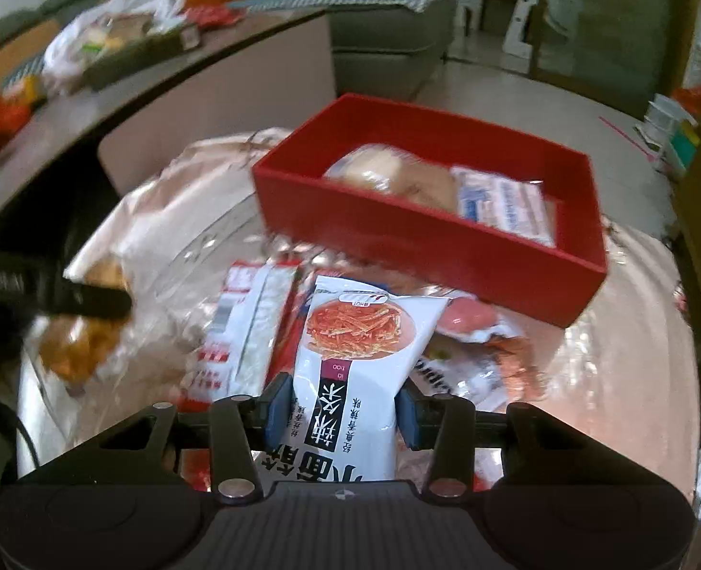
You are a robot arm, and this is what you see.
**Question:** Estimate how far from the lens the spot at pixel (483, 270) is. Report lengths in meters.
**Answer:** 0.250 meters

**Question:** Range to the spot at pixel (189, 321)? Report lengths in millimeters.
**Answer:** 271 millimeters

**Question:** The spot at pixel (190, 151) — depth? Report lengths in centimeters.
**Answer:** 41.6 centimeters

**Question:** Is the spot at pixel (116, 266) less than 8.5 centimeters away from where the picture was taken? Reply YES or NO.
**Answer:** NO

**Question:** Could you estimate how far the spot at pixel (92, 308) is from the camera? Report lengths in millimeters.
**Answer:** 136 millimeters

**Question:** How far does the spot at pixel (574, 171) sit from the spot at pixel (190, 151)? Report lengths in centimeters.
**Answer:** 46.6 centimeters

